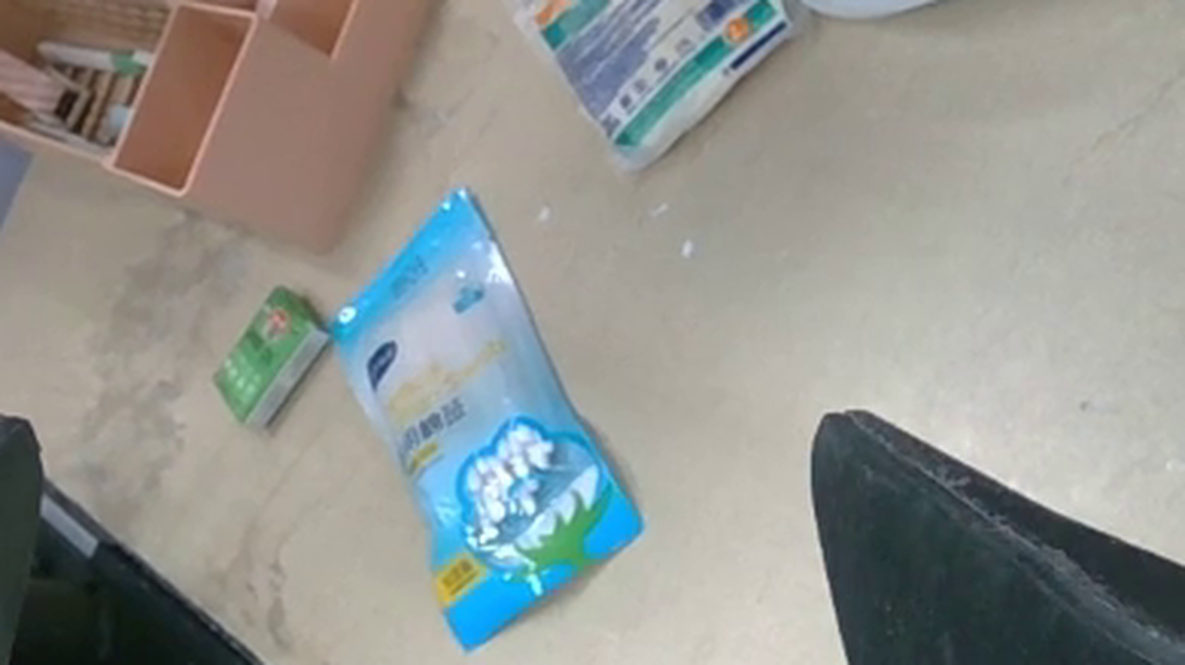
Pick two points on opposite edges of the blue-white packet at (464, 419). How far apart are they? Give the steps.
Real size ≈ 7.4 cm
Opposite edges: (395, 456), (554, 373)
Size in pixels = √((554 - 395)² + (456 - 373)²) = 179 px
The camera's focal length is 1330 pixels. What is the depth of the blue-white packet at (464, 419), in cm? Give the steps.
Distance from the camera = focal length · real size / size in pixels = 1330 · 7.4 / 179 = 55.0 cm
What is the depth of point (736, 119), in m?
0.493
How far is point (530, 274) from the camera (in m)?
0.538
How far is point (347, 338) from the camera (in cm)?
59.0
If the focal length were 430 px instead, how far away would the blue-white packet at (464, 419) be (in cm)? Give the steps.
Distance from the camera = focal length · real size / size in pixels = 430 · 7.4 / 179 = 17.8 cm
